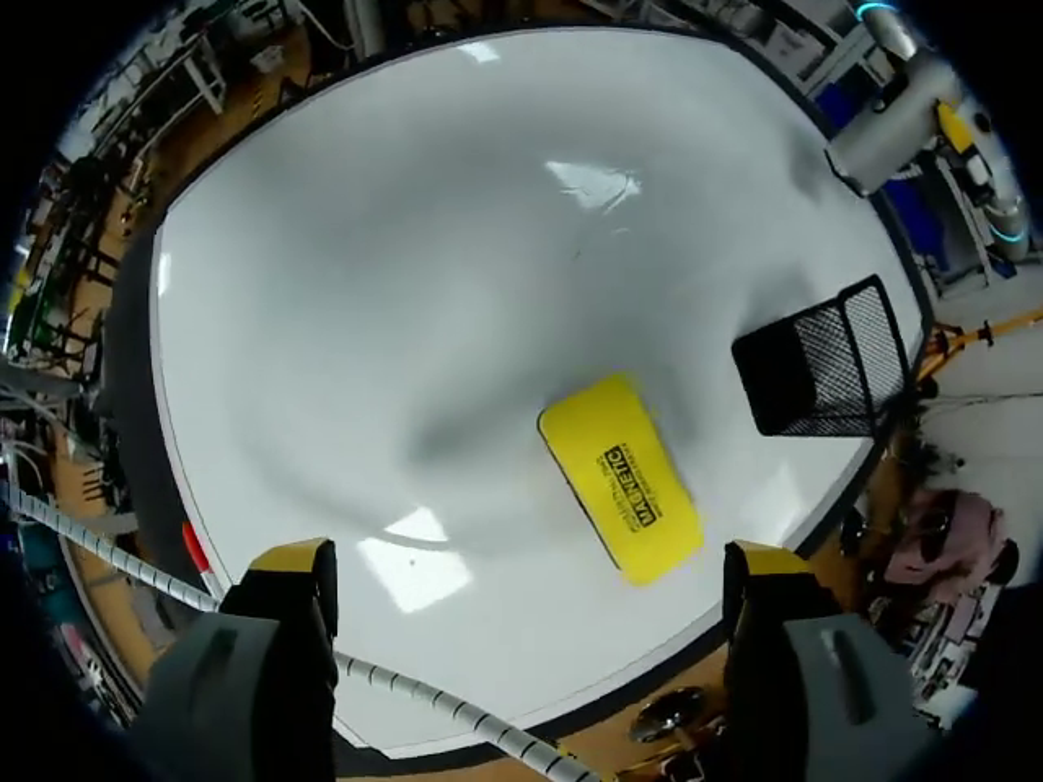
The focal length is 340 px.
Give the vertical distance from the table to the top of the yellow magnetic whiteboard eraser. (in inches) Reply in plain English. The top of the yellow magnetic whiteboard eraser is 1.0 in above the table.
